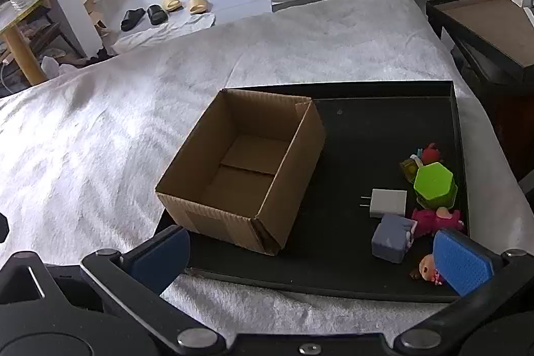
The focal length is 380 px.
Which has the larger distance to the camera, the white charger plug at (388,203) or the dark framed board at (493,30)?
The dark framed board.
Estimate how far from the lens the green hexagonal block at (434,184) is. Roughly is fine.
42 cm.
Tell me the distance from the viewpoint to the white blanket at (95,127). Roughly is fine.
73 cm.
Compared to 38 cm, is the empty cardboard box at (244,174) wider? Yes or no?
No.
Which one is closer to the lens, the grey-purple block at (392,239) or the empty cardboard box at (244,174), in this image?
The grey-purple block.
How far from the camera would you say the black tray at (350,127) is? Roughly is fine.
57 cm.
